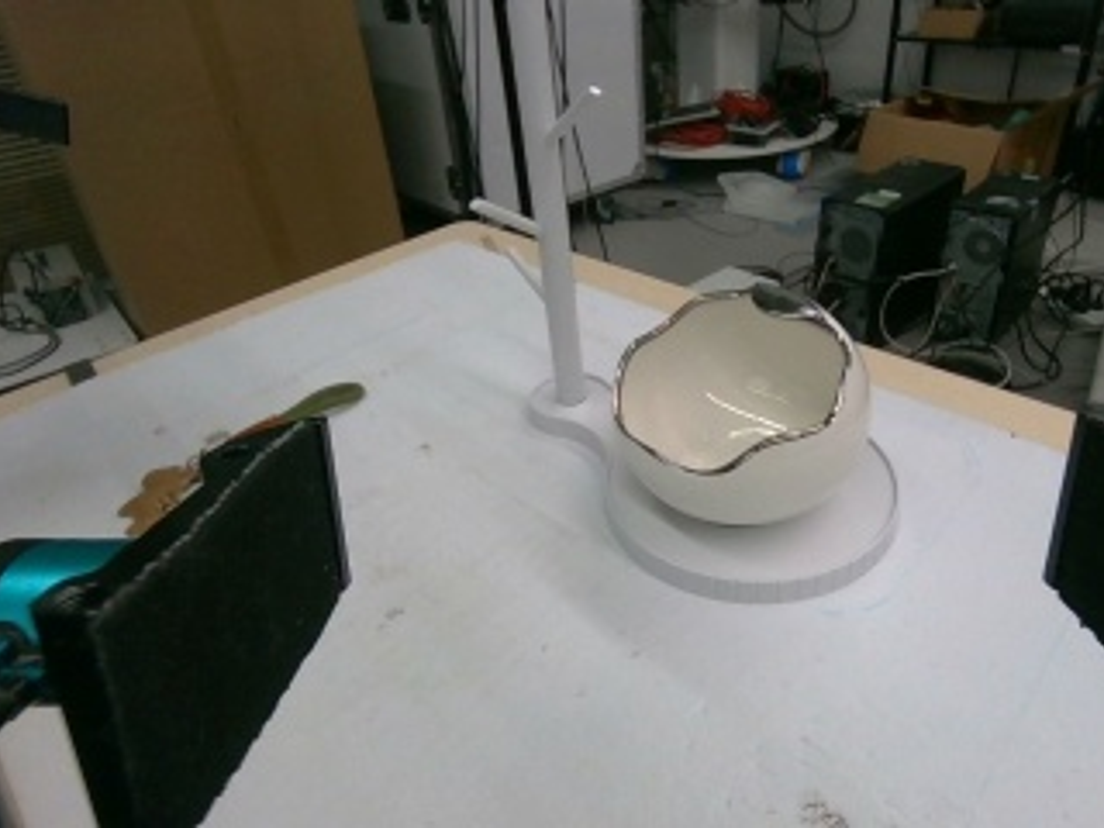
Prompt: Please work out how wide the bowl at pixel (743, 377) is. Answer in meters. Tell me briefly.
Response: In reality, the bowl at pixel (743, 377) is 0.127 meters wide.

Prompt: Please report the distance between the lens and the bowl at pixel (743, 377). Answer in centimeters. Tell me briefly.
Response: In camera coordinates, the bowl at pixel (743, 377) has a depth of 42.3 centimeters.

